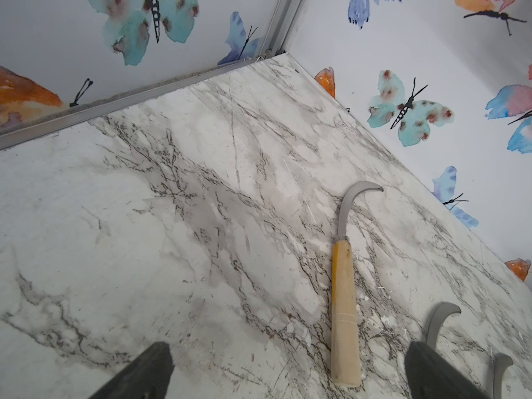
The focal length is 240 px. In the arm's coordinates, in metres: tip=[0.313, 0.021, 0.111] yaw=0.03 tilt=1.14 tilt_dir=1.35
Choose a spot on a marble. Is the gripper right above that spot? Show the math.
Marble: pixel (151, 225)
Where the gripper would land: (216, 370)
Gap right in the image ≈ -0.069 m
Gap up in the image ≈ 0.095 m
Image right, in the arm's axes = (cos(yaw), sin(yaw)) = (cos(0.03), sin(0.03)) = (1.000, 0.030)
Image up, in the arm's axes = (-sin(yaw), cos(yaw)) = (-0.030, 1.000)
Move = gap right * image right + gap up * image up = -0.069 * (1.000, 0.030) + 0.095 * (-0.030, 1.000) = (-0.072, 0.093) m
New position = tip + move = (0.313, 0.021) + (-0.072, 0.093) = (0.241, 0.114) m
Length of the move = sqrt((-0.072)^2 + 0.093^2) = 0.118 m
Lined up (within 0.02 m)? 0.118 >= 0.02, so no
